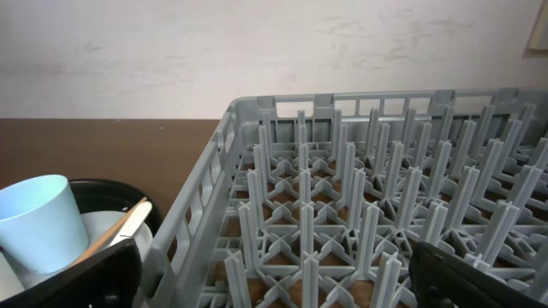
Would moving the gripper 5.9 centimeters in its pointing direction leave it still before the light-blue cup @ (38, 223)? True or false? Answer: True
What's the lateral misalignment of the light-blue cup @ (38, 223) relative to the jaws? Answer: 21.9 centimeters to the left
